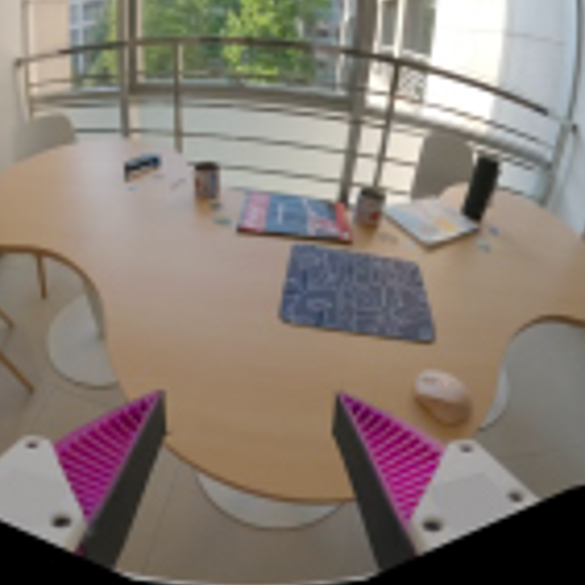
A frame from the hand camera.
How far away from the viewer does point (450,508) sit? Answer: 2.9 inches
which is nearer, point (60,6) or point (163,516) Answer: point (163,516)
From this vantage point, how far off is the cup at (201,184)? Answer: 36.7 inches
Given 50 inches, is point (400,31) nearer the camera than that? Answer: no
